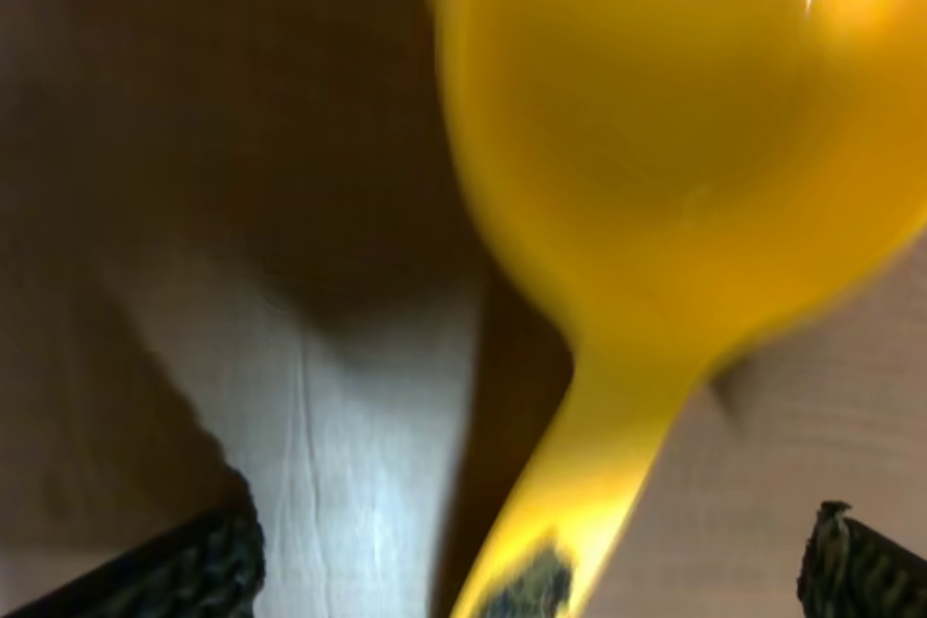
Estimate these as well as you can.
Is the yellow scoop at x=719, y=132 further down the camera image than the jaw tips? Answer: no
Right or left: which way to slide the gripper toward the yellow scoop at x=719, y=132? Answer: right
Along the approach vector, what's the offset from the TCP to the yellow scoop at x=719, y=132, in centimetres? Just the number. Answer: 2.5
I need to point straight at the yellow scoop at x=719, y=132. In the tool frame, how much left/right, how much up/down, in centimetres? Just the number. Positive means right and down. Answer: (2.7, -5.8)
